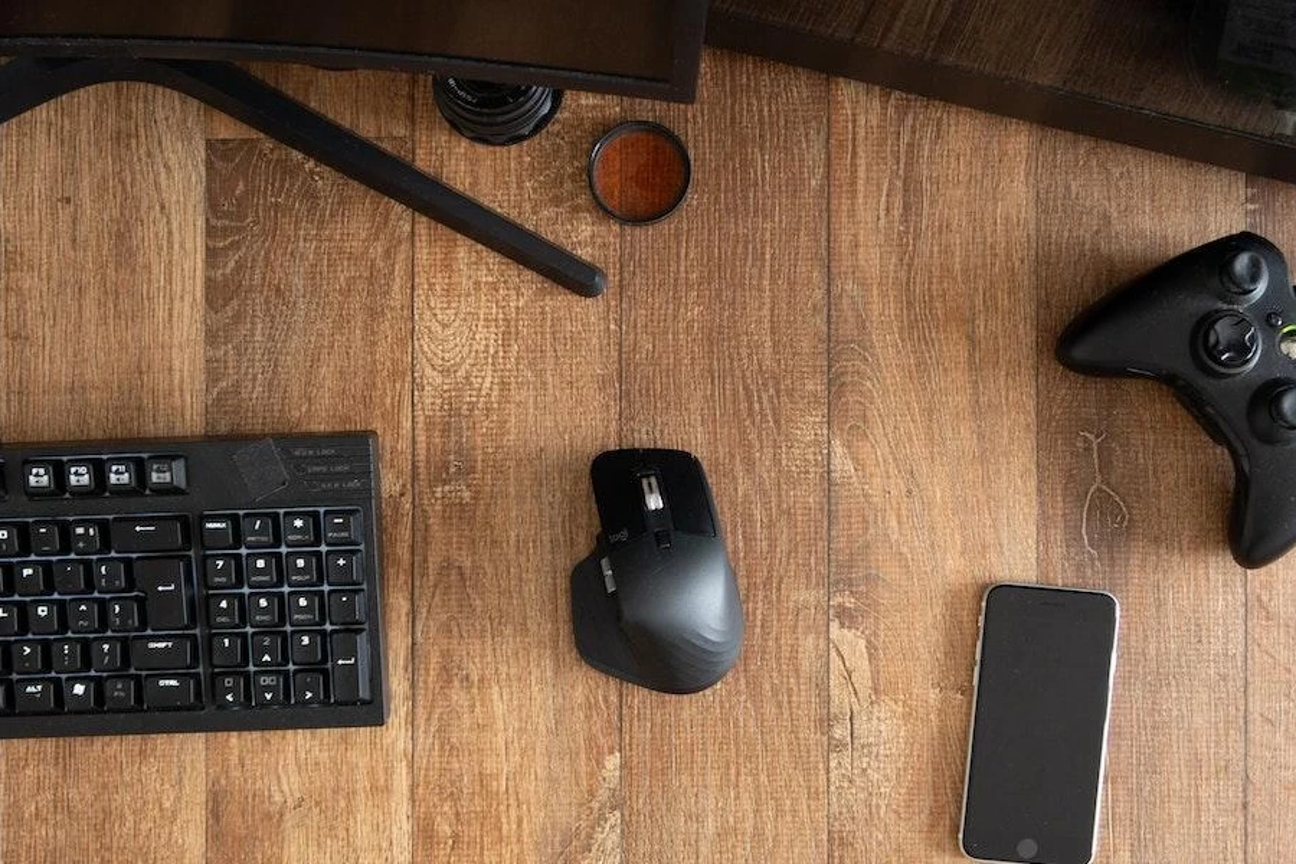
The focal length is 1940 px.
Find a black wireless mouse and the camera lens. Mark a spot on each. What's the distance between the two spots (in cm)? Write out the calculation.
Black wireless mouse: pixel (655, 576), depth ≈ 95.6 cm
Camera lens: pixel (496, 108), depth ≈ 98.7 cm
Difference across the image ≈ 25.0 cm
Depth difference = 98.7 - 95.6 = 3.1 cm
Total distance = √(difference across the image² + depth difference²) = √(25.0² + 3.1²) = 25.2 cm
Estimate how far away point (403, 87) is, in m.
1.024
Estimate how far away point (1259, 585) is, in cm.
102.1
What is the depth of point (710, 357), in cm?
102.0
